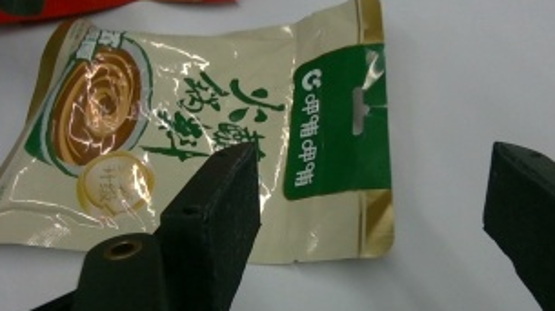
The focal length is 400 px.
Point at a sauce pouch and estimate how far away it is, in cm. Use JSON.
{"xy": [201, 124], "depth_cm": 18.0}
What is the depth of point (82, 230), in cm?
15.9
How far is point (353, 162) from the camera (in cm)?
16.4
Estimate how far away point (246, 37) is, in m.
0.213
